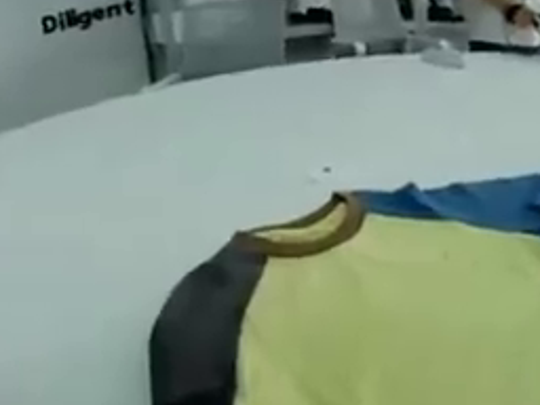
### Depth estimate for the white table at [74, 256], please.
A) 40.8 centimetres
B) 62.1 centimetres
C) 26.8 centimetres
D) 17.6 centimetres
A)

### Which one's nearer, the surface at [144, 66] or the T-shirt at [475, 403]?
A) the surface at [144, 66]
B) the T-shirt at [475, 403]
B)

### What's the depth to the surface at [401, 119]?
A) 69.4 centimetres
B) 40.8 centimetres
A)

### How far does the camera sit from the surface at [342, 106]?
A) 10.4 centimetres
B) 76.0 centimetres
C) 20.1 centimetres
D) 39.1 centimetres
B)

### Does the gap between the lens and the surface at [60, 133] exceed 100 centimetres?
A) No
B) Yes
A)

### How far do you reckon the T-shirt at [475, 403] is from the white table at [74, 256]?
A) 37.1 centimetres
B) 23.1 centimetres
C) 59.5 centimetres
A)

### camera-to-surface at [258, 125] minus camera-to-surface at [399, 144]?
A) 34.7 centimetres
B) 17.9 centimetres
C) 4.8 centimetres
D) 9.2 centimetres
D)

### depth of the surface at [355, 28]
A) 391.8 centimetres
B) 126.4 centimetres
C) 689.7 centimetres
D) 222.6 centimetres
D)

